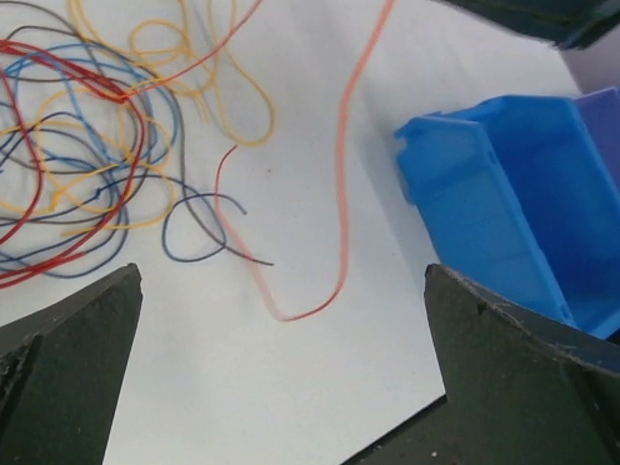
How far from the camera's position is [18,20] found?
14.42 inches

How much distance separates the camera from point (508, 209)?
40.4 cm

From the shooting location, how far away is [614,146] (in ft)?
2.050

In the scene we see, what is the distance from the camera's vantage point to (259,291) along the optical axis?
15.82 inches

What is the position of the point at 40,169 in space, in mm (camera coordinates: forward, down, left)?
(340, -45, 194)

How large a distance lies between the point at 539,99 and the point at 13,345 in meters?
0.524

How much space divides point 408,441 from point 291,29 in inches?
15.94

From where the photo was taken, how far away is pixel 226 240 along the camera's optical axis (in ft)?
1.314

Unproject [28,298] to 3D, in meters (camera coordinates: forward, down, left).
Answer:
(0.324, 0.045, 0.192)

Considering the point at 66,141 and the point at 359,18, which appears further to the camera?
the point at 359,18

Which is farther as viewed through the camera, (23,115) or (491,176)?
(491,176)

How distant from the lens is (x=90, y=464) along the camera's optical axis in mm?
109

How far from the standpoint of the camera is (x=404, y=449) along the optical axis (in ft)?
1.391

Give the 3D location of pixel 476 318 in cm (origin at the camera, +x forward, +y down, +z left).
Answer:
(11.0, 1.9, -3.7)

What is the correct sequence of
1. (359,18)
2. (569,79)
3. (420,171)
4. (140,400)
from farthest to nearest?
1. (569,79)
2. (359,18)
3. (420,171)
4. (140,400)

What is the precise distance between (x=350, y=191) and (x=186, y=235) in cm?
16.6

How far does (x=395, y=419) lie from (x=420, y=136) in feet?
0.840

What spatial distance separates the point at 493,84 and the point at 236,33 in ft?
1.114

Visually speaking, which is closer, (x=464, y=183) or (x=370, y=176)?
(x=464, y=183)

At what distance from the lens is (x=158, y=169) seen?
0.387 metres

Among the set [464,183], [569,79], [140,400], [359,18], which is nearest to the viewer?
[140,400]

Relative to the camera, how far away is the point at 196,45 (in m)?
0.435

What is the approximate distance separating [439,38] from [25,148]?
0.476m
